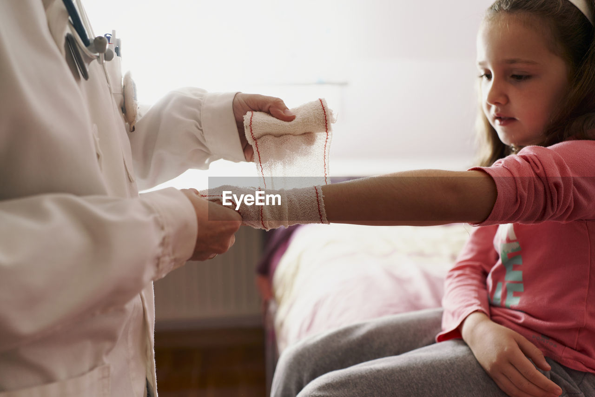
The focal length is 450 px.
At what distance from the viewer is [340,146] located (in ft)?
8.51

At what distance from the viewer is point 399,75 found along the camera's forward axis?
2518 millimetres

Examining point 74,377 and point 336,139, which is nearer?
point 74,377

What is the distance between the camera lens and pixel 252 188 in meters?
0.74

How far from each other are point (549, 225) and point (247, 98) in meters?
0.62

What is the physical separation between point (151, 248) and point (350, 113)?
7.01 ft

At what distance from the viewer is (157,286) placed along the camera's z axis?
234cm

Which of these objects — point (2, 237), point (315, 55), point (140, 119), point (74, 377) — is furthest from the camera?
point (315, 55)

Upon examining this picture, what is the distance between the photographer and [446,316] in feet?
3.13

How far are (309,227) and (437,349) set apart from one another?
3.97ft

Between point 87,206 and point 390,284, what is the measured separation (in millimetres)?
987

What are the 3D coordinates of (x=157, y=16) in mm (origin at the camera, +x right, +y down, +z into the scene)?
(-661, -857, 2102)

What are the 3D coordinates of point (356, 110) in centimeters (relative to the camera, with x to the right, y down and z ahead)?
(34, -50, 254)

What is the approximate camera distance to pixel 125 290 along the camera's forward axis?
1.66 feet

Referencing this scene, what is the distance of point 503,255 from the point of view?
0.89 metres

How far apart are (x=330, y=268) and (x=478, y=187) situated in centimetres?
87

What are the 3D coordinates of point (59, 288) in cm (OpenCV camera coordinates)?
(-25, 9, 46)

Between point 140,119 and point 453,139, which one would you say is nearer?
point 140,119

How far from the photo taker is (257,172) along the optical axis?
2.73 feet

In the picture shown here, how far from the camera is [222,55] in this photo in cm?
223

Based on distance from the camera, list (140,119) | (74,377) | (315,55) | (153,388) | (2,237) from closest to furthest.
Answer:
(2,237)
(74,377)
(153,388)
(140,119)
(315,55)

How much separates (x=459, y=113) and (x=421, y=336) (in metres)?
1.96

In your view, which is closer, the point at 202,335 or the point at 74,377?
the point at 74,377
